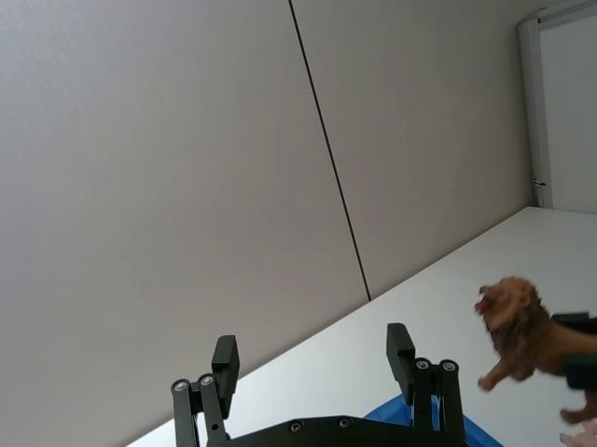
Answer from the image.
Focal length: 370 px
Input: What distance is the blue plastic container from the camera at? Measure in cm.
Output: 30.6
